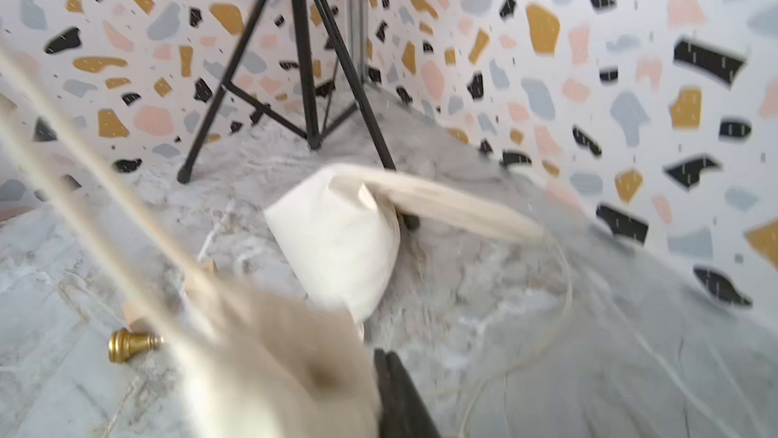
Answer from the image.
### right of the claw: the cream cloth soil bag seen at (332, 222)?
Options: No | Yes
No

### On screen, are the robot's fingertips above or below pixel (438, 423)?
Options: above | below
above

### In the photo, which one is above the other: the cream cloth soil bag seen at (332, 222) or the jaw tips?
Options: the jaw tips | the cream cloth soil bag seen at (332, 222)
the cream cloth soil bag seen at (332, 222)

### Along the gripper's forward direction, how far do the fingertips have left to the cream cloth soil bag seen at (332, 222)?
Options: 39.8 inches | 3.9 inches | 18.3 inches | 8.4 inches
8.4 inches

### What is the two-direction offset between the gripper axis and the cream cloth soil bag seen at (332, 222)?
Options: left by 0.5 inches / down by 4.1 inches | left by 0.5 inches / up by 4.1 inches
left by 0.5 inches / down by 4.1 inches

